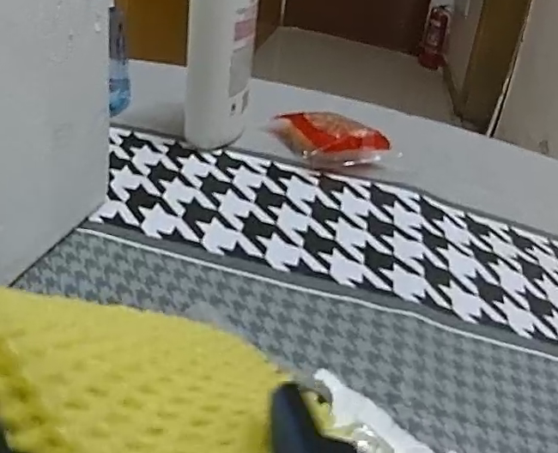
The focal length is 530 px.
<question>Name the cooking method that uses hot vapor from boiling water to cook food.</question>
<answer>Steaming</answer>
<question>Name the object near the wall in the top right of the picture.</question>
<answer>A red fire extinguisher</answer>
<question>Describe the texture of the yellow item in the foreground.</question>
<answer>It has a bumpy, woven-looking texture with rows of small dimples.</answer>
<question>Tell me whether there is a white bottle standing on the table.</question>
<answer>Yes, a white bottle is standing on the table.</answer>
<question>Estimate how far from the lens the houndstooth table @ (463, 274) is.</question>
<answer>Roughly 12 inches.</answer>
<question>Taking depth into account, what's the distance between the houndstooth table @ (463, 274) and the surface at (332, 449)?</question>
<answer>Estimated: 9 inches.</answer>
